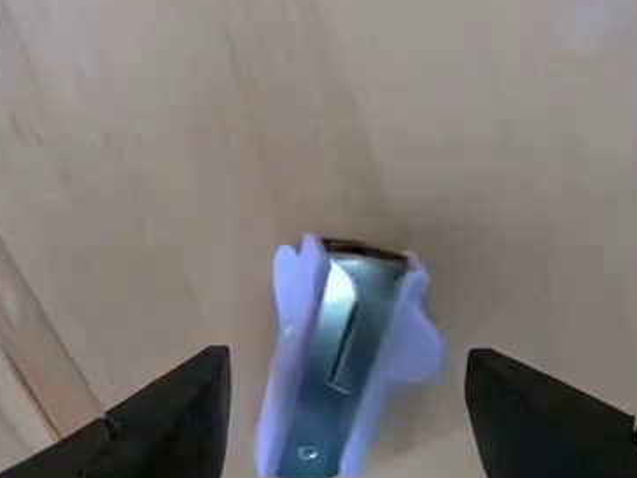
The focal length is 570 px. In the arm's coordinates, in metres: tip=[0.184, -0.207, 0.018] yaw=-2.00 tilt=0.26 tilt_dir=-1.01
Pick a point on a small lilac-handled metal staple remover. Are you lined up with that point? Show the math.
Small lilac-handled metal staple remover: pixel (359, 347)
Spot straight below the gripper: (350, 382)
Error right in the image ≈ 0.001 m
Error up in the image ≈ 0.008 m
Image right, in the arm's axes = (cos(yaw), sin(yaw)) = (cos(-2.00), sin(-2.00)) = (-0.416, -0.909)
Image up, in the arm's axes = (-sin(yaw), cos(yaw)) = (0.909, -0.416)
Move = error right × image right + error up × image up = 0.001 × (-0.416, -0.909) + 0.008 × (0.909, -0.416) = (0.007, -0.004) m
New position = tip + move = (0.184, -0.207) + (0.007, -0.004) = (0.191, -0.211) m
Distance to move = √(0.007² + (-0.004)²) = 0.008 m
Lined up (within 0.02 m)? 0.008 < 0.02, so yes
